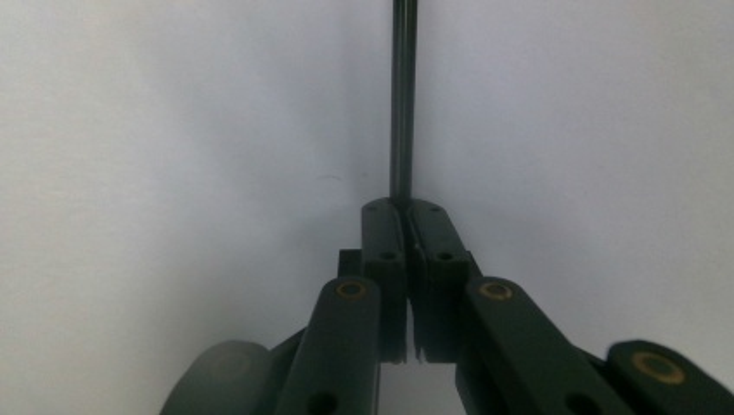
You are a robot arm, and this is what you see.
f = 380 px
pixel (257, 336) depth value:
12.5 centimeters
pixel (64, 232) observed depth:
12.3 centimeters
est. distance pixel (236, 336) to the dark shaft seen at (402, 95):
9.4 centimeters
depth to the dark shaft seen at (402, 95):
9.4 centimeters
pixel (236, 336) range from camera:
12.5 centimeters
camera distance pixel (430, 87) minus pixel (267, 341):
-2.3 centimeters
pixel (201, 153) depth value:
11.2 centimeters
